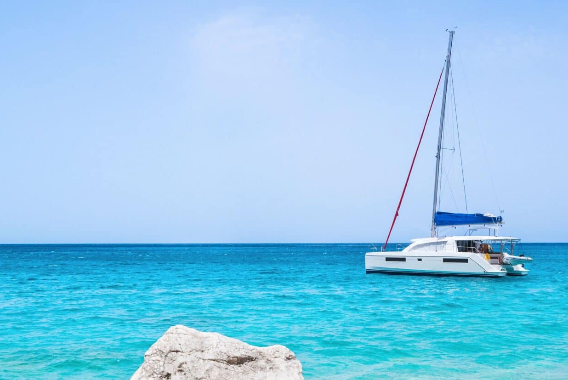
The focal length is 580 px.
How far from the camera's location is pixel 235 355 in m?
6.66

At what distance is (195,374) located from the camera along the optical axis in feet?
20.6

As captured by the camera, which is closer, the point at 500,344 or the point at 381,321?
the point at 500,344

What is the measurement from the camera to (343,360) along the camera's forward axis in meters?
10.7

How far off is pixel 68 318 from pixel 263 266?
3563 cm

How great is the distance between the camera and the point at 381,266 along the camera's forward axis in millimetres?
34027

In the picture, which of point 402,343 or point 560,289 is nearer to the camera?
point 402,343

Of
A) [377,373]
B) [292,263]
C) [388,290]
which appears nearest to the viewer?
[377,373]

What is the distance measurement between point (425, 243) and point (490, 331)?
18554 millimetres

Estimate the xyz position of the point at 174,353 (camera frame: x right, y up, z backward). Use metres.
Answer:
(-1.27, -1.91, -6.51)

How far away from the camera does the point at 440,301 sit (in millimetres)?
21491

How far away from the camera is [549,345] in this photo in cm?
1268

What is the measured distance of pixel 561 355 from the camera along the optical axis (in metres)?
11.7

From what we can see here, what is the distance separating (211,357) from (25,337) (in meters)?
7.67

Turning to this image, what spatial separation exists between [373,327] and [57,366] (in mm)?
7853

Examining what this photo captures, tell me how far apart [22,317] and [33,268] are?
3152 centimetres

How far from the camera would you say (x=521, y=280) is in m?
31.5

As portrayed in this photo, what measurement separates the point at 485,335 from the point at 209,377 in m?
9.38

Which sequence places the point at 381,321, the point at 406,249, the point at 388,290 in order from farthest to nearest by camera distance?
the point at 406,249, the point at 388,290, the point at 381,321

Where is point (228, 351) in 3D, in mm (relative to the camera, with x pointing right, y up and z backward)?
(-659, -1912, -6666)

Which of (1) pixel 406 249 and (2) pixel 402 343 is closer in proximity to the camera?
(2) pixel 402 343

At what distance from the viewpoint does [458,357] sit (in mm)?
11223

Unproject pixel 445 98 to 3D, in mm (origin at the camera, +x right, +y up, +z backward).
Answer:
(9286, 5213, -35224)
